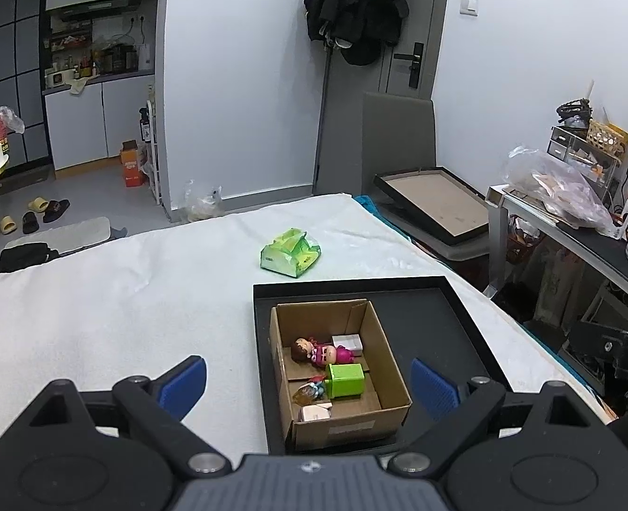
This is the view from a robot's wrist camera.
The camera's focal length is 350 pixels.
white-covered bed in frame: 1
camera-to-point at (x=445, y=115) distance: 129.5 cm
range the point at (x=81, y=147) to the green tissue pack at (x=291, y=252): 257.0 cm
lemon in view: 0
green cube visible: 1
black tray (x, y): (x=436, y=311)
